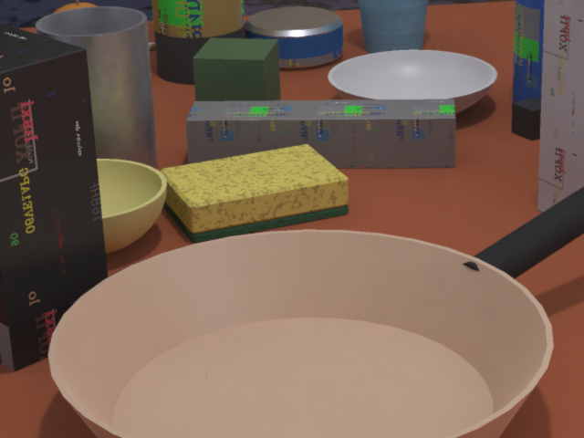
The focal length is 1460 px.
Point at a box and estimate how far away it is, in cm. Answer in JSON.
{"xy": [328, 130], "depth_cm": 100.5}
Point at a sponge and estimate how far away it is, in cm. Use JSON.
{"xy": [254, 192], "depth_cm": 91.1}
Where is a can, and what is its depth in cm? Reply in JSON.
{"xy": [299, 36], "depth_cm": 121.3}
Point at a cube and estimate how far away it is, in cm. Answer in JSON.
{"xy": [237, 70], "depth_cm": 108.3}
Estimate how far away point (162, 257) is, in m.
0.783
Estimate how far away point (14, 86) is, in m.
0.716
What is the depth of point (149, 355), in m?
0.761
